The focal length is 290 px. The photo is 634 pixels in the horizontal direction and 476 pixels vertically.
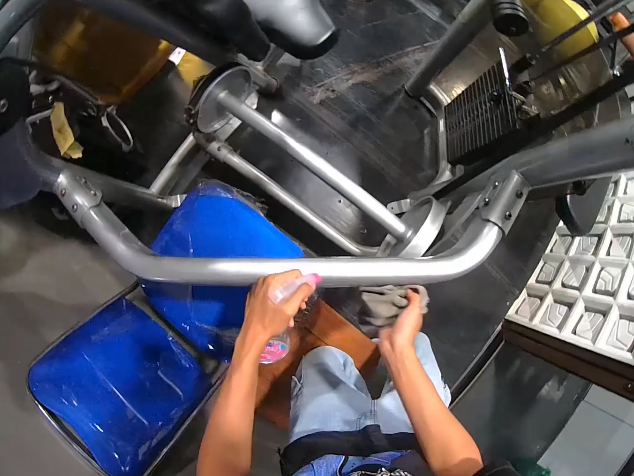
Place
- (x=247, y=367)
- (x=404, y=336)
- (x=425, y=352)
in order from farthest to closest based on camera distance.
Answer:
(x=425, y=352)
(x=404, y=336)
(x=247, y=367)

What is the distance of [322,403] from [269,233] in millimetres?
419

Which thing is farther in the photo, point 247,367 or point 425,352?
point 425,352

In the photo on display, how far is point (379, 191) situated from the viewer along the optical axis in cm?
115.9

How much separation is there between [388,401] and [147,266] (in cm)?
57.7

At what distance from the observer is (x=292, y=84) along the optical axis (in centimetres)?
113.2

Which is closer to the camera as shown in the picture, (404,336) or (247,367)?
(247,367)

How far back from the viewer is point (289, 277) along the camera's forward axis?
41.5 cm

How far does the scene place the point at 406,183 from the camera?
46.02 inches

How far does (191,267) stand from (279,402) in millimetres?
576

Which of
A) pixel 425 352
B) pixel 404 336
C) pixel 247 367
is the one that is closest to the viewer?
pixel 247 367

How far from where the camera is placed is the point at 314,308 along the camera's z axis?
0.85 metres

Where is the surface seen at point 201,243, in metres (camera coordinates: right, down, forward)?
(-0.286, 0.012, 0.670)

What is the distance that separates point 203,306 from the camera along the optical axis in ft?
2.20

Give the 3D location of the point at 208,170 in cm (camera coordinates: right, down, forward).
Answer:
(-45.4, -28.3, 112.4)

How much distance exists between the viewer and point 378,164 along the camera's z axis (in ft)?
3.81

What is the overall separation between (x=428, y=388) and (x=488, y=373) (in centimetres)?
134.7

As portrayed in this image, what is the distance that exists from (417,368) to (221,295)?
466 mm

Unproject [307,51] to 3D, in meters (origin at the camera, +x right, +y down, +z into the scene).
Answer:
(-0.045, -0.659, 0.862)

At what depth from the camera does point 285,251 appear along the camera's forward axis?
2.374ft

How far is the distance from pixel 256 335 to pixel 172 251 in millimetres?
432

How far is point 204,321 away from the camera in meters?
0.68
